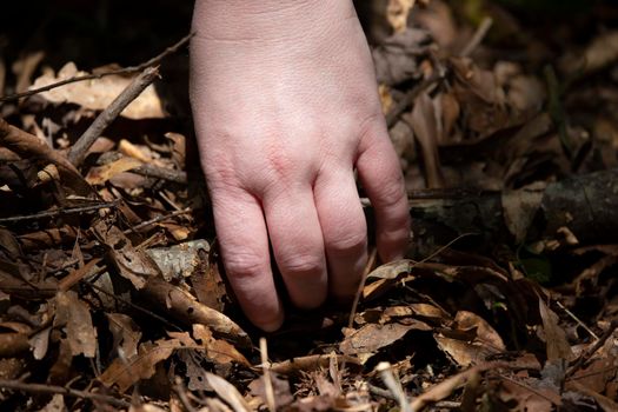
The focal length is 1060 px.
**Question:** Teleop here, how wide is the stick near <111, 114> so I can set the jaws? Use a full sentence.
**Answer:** Edge to edge, the stick near <111, 114> spans 0.5 centimeters.

